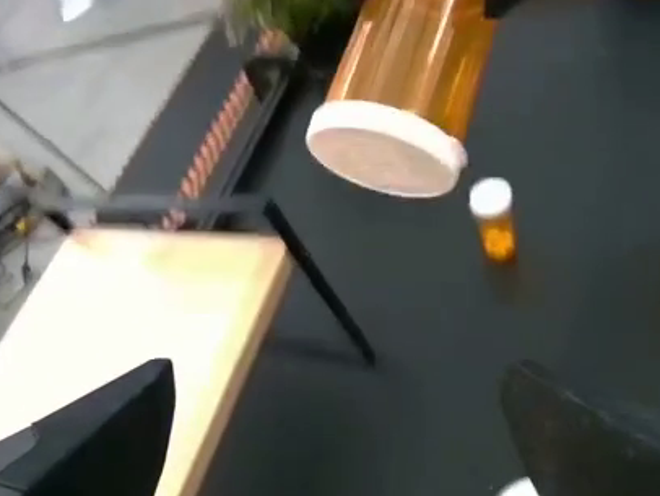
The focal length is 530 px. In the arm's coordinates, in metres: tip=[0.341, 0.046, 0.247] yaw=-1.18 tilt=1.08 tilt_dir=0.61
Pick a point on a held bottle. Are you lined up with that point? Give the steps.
Held bottle: pixel (387, 148)
Where the gripper would land if it went straight down: below the picture
Gap right in the picture ≈ 0.019 m
Gap up in the picture ≈ 0.082 m
Picture right, in the arm's axes = (cos(yaw), sin(yaw)) = (cos(-1.18), sin(-1.18)) = (0.381, -0.925)
Picture up, in the arm's axes = (-sin(yaw), cos(yaw)) = (0.925, 0.381)
Move = gap right × picture right + gap up × picture up = 0.019 × (0.381, -0.925) + 0.082 × (0.925, 0.381) = (0.083, 0.014) m
Target = tip + move = (0.341, 0.046) + (0.083, 0.014) = (0.424, 0.060) m
Distance to move = √(0.083² + 0.014²) = 0.084 m
Lined up (within 0.02 m)? 0.084 ≥ 0.02, so no
